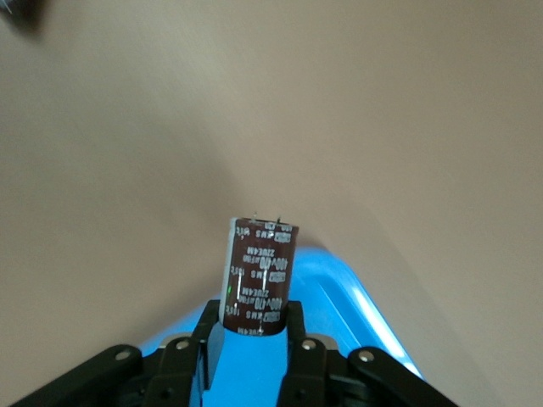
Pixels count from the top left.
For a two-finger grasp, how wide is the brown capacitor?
28 mm

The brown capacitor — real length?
47 mm

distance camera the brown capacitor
134 mm

